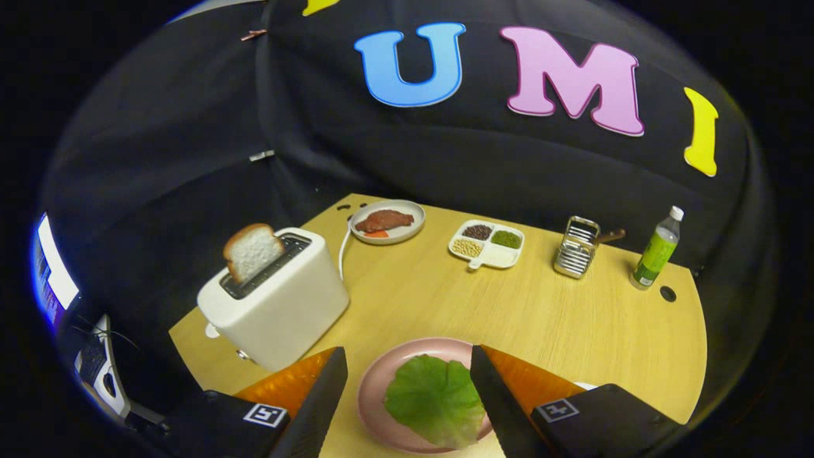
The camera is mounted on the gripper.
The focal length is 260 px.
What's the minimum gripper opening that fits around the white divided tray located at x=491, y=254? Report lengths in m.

0.161

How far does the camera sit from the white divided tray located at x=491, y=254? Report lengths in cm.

52.7

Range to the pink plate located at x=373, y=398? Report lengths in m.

0.293

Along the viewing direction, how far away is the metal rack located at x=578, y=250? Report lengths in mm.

450

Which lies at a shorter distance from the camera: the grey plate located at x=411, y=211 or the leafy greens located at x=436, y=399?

leafy greens

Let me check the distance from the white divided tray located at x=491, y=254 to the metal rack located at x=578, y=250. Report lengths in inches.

7.5

